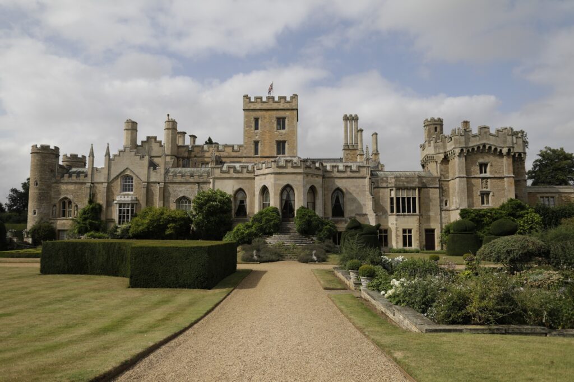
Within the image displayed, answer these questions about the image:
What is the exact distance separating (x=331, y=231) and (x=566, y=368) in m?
25.3

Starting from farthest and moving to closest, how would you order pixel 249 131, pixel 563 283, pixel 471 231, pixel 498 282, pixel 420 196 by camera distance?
pixel 249 131 → pixel 420 196 → pixel 471 231 → pixel 563 283 → pixel 498 282

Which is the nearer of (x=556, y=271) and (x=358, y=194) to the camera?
(x=556, y=271)

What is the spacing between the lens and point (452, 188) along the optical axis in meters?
35.8

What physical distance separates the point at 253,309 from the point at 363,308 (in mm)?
3245

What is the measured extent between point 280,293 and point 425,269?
5.30 metres

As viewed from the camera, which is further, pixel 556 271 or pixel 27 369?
pixel 556 271

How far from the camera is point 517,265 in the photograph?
16703mm

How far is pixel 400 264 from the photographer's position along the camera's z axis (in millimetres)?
15242

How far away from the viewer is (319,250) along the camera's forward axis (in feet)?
84.4

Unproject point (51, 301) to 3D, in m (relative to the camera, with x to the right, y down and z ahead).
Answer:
(-7.26, 3.41, 11.91)

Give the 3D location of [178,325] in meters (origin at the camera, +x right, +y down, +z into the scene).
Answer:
(-2.60, 3.23, 9.27)

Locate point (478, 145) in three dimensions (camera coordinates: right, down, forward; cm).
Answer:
(1739, -415, 3512)

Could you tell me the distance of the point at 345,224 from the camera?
3462cm

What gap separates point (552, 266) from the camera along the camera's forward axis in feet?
55.2

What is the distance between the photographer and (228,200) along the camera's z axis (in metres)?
34.2

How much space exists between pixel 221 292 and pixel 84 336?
622 cm

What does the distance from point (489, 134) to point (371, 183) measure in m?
11.6

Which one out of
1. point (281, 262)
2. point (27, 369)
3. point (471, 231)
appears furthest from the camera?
point (471, 231)

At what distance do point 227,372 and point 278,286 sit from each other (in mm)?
9214

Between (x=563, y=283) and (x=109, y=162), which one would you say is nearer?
(x=563, y=283)

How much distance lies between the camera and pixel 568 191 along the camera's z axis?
37.9 m

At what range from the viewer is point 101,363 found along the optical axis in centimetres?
638
